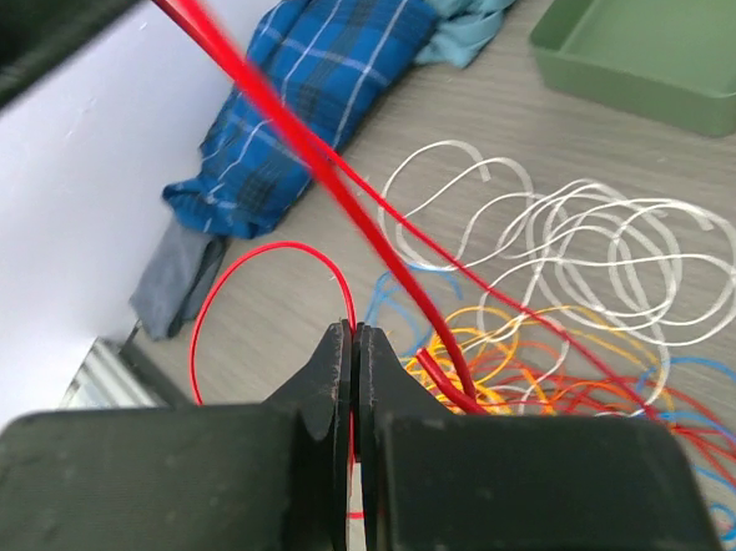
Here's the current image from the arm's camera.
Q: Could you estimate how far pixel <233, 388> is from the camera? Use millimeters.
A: 570 millimeters from the camera.
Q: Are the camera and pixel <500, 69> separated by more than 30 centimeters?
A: Yes.
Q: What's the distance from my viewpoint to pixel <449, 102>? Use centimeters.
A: About 53.3 centimeters from the camera.
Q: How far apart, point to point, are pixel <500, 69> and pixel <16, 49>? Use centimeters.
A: The distance is about 51.4 centimeters.
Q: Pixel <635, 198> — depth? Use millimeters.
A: Somewhere near 406 millimeters.
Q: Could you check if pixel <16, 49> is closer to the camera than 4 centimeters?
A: No.
